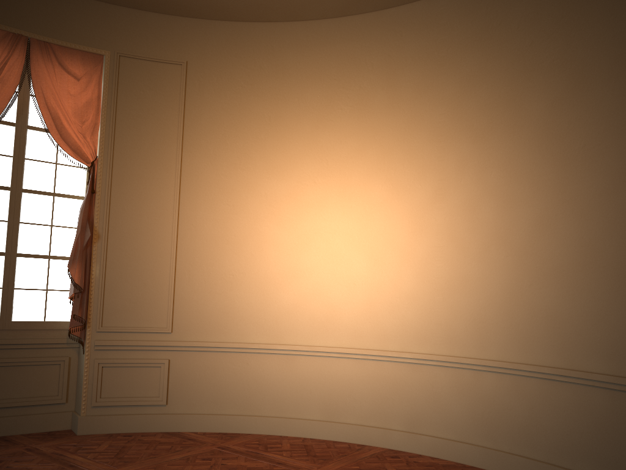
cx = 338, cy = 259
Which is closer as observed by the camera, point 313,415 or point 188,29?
point 313,415

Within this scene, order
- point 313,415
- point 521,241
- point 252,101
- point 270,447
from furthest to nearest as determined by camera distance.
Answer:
1. point 252,101
2. point 313,415
3. point 270,447
4. point 521,241

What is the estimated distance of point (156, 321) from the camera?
17.8 feet

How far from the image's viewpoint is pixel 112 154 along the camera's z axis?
5.40 meters

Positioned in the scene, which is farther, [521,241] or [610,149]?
[521,241]

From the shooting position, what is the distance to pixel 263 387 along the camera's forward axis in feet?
17.8

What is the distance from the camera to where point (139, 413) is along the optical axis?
5327 millimetres

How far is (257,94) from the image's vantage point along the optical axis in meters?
5.69

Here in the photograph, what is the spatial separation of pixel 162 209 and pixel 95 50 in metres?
1.70

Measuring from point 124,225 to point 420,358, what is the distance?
125 inches

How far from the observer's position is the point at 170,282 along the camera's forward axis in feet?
17.9

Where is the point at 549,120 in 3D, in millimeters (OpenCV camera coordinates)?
(1672, -1102, 4278)

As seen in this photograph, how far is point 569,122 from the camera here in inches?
163

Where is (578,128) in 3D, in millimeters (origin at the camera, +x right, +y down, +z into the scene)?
(1804, -983, 4065)

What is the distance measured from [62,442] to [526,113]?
493 centimetres

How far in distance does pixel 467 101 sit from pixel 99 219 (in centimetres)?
368

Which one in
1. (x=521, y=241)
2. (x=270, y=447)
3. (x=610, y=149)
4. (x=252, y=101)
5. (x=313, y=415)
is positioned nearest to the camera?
(x=610, y=149)

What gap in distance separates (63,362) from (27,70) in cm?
287

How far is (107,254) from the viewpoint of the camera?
17.5ft

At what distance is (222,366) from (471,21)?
4.05 m

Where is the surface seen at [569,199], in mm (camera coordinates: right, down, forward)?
(1745, -454, 4089)

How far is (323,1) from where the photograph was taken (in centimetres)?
533
